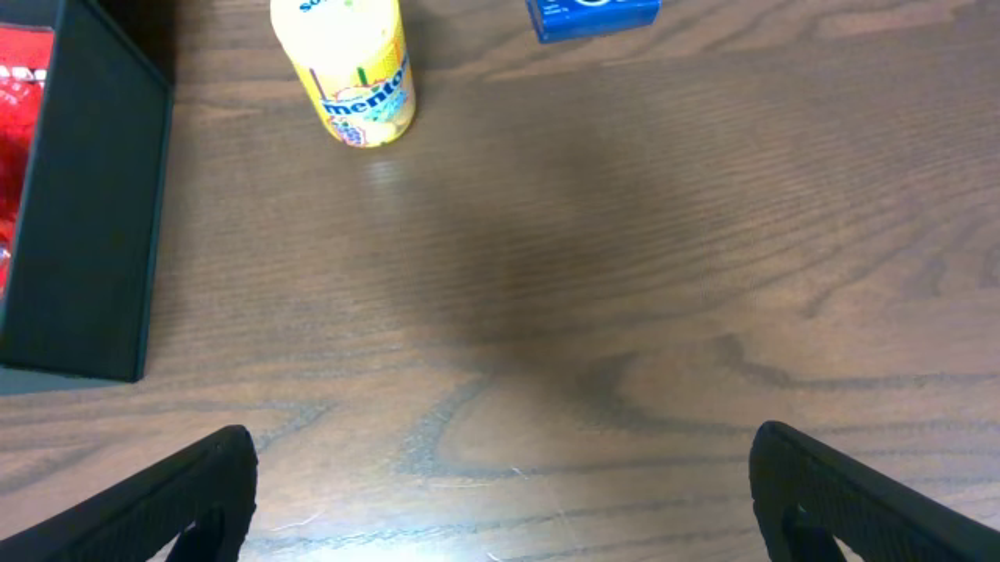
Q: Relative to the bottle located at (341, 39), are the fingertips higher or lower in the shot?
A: lower
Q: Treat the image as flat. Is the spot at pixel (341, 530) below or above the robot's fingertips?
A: below
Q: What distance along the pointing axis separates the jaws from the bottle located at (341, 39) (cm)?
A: 16.9 centimeters
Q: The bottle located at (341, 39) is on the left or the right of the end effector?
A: left
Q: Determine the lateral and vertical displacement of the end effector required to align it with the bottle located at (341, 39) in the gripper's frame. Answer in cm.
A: 6.8 centimeters left, 7.5 centimeters up
